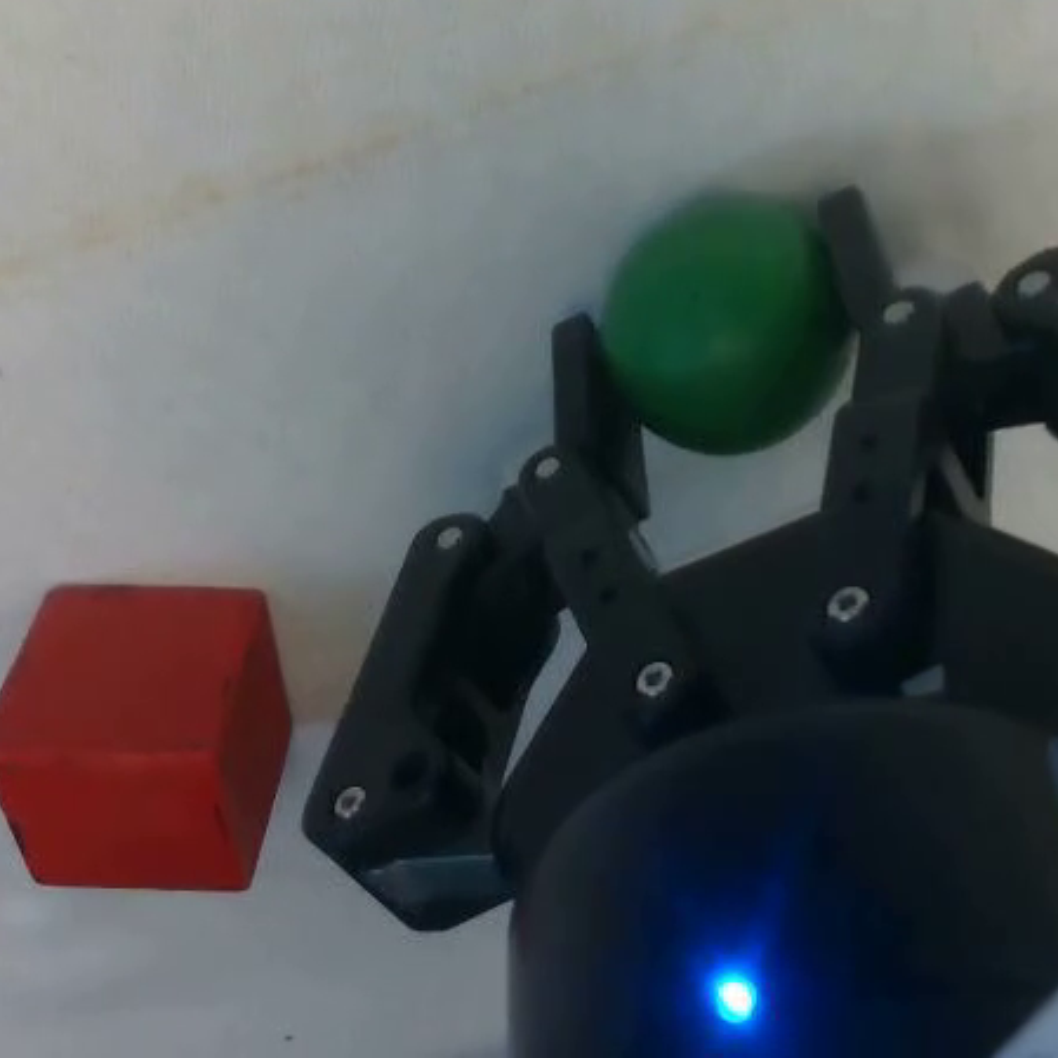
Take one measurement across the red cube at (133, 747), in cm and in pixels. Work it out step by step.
Real size ≈ 6.6 cm
Edges: (129, 887), (138, 588)
Size in pixels = √((138 − 129)² + (887 − 588)²) = 299 px
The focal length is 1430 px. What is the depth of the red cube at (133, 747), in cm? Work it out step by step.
Depth = focal length × real size / size in pixels = 1430 × 6.6 / 299 = 31.6 cm
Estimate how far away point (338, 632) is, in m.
0.336
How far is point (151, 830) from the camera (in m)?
0.308
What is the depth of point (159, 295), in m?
0.275
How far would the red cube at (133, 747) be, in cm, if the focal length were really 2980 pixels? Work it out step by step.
Depth = focal length × real size / size in pixels = 2980 × 6.6 / 299 = 65.8 cm
